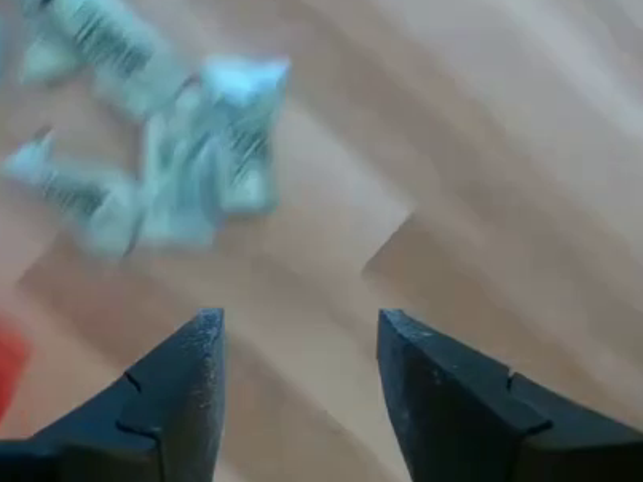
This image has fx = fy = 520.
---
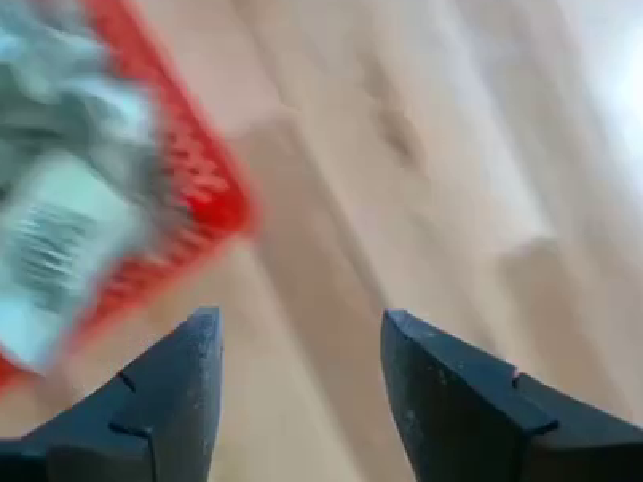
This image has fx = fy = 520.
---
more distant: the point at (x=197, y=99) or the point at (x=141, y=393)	The point at (x=197, y=99)
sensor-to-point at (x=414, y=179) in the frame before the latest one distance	22.1 cm
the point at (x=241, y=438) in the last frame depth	21.0 cm
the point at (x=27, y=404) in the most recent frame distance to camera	18.6 cm
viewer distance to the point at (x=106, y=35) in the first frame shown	19.5 cm
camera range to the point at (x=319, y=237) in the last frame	22.3 cm
